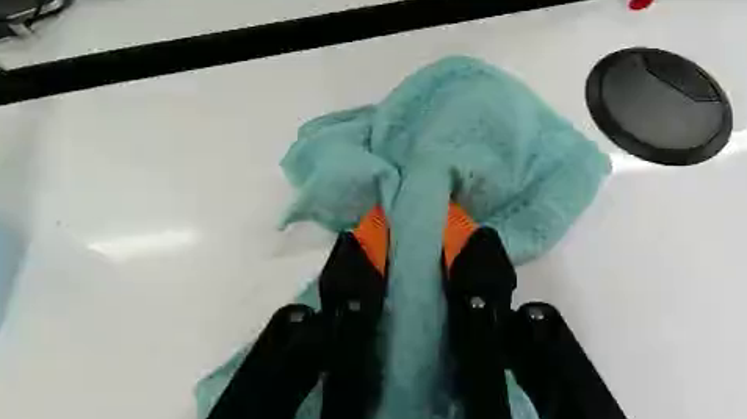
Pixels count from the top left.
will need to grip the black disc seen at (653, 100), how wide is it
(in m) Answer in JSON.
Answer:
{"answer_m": 0.090}
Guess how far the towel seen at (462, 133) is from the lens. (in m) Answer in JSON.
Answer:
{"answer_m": 0.178}
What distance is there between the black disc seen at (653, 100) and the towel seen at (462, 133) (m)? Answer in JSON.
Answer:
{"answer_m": 0.147}
